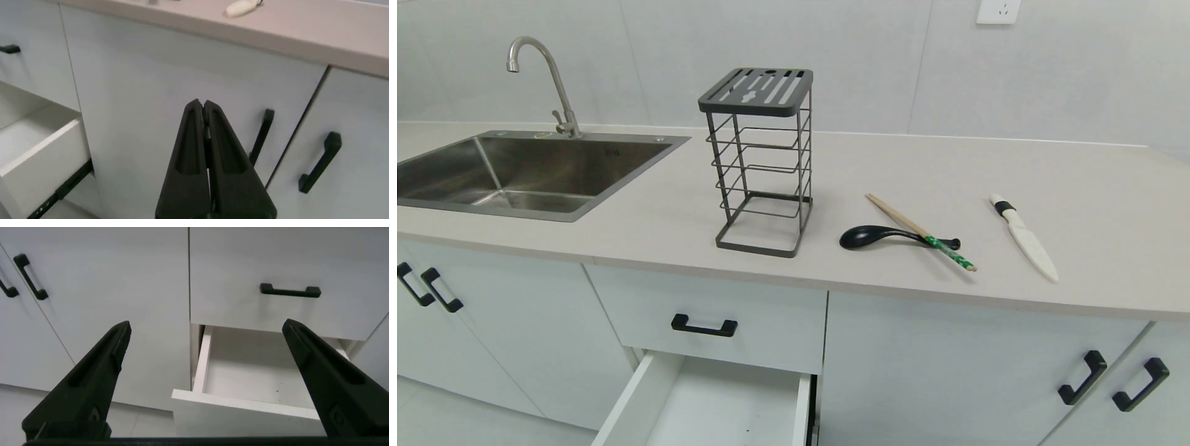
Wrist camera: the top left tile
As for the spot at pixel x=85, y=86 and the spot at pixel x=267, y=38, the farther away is the spot at pixel x=85, y=86.
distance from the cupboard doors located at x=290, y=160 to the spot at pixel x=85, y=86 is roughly 397 millimeters
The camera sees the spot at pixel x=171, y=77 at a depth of 345 millimeters.
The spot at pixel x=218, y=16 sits 272 millimeters from the camera.
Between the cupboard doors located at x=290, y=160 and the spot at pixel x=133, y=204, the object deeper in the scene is the spot at pixel x=133, y=204.
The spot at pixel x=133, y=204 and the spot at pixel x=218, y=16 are 552 millimeters apart.
